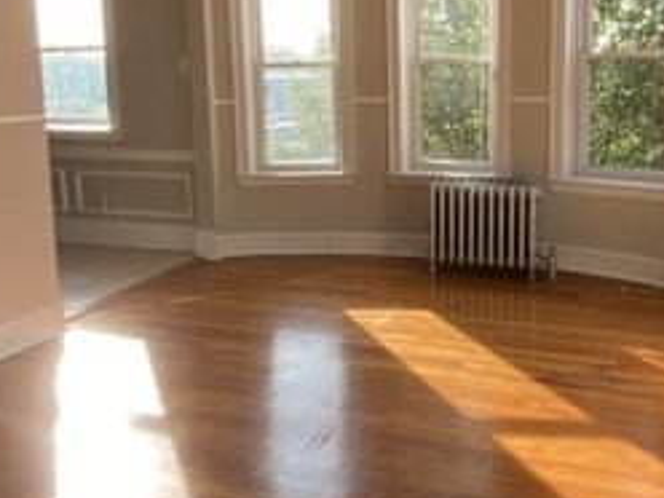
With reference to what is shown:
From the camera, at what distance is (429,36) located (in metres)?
4.63

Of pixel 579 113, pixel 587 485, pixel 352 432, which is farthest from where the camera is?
pixel 579 113

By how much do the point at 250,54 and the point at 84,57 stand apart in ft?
4.53

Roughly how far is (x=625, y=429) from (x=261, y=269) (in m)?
2.77

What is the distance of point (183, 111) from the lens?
204 inches

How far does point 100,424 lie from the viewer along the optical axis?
288cm

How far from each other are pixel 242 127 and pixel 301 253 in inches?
37.9

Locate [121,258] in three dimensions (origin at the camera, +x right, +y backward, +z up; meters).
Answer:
(-1.42, -5.25, -0.02)

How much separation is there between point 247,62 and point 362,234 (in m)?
1.42

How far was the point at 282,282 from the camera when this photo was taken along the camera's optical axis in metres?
4.52

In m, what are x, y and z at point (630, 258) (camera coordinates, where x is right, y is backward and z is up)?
(1.77, -4.19, -0.04)

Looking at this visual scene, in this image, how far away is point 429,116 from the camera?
4772 millimetres

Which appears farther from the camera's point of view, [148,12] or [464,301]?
[148,12]

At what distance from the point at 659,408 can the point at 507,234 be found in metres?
1.80

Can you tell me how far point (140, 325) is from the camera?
12.8 feet

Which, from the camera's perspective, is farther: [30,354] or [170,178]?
[170,178]

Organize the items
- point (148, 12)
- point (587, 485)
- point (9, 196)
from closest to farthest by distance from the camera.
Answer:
point (587, 485)
point (9, 196)
point (148, 12)

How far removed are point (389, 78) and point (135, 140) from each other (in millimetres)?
1961

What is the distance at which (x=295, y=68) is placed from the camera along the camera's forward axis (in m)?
4.94

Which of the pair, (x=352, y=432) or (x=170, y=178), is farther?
(x=170, y=178)

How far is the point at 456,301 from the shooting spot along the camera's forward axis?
4.05m

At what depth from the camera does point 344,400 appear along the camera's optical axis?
2938mm

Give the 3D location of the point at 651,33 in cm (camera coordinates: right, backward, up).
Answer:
(184, -387, 123)
